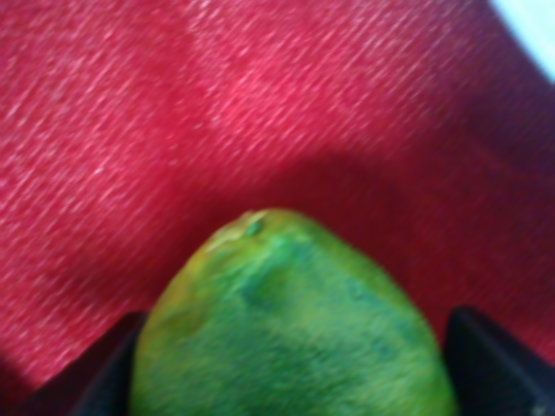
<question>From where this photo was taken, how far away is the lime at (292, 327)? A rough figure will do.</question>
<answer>About 82 mm.</answer>
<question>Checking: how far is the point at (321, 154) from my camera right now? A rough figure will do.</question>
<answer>Somewhere near 126 mm.</answer>
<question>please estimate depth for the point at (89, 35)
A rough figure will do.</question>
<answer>It's about 113 mm away.</answer>
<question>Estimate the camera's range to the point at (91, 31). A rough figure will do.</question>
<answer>About 113 mm from the camera.</answer>
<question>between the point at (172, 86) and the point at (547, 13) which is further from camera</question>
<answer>The point at (172, 86) lies farther out.</answer>
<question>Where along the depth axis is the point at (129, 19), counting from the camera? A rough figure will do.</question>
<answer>Depth: 113 mm.</answer>
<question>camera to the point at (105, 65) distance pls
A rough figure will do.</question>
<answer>Looks like 115 mm.</answer>
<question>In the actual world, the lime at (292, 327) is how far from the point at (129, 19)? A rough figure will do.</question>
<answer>Around 72 mm, point to point.</answer>
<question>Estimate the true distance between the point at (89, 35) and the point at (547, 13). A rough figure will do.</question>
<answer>Roughly 86 mm in a straight line.</answer>
